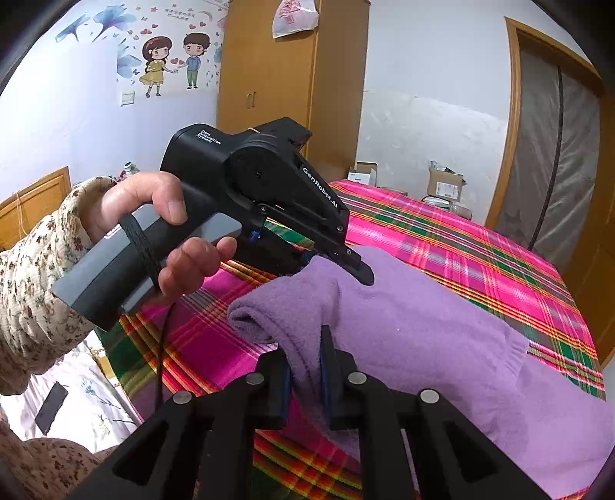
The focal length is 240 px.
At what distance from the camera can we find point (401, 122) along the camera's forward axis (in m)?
1.17

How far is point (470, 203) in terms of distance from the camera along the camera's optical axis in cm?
111.7

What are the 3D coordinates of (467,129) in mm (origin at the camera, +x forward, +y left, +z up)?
(933, -927, 795)

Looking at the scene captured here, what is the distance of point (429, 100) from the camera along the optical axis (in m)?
0.99

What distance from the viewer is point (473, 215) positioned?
1.13m

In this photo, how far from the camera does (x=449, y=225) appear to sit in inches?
19.45

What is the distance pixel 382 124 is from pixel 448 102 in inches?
18.53

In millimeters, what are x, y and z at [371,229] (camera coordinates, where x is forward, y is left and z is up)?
(418, -123, 72)

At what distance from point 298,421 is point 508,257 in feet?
1.83

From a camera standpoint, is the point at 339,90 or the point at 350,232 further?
the point at 339,90

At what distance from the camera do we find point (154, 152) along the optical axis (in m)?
1.13

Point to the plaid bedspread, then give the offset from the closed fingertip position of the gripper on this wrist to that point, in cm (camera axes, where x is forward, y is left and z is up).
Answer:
(461, 239), offset (30.9, -34.5, 10.3)

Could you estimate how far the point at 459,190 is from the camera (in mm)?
1057

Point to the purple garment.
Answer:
[441, 327]

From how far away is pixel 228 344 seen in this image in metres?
0.20

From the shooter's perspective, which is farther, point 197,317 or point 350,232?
point 350,232

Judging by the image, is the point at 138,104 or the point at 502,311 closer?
the point at 502,311

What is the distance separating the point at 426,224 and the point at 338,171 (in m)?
1.02

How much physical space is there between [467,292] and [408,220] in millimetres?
241
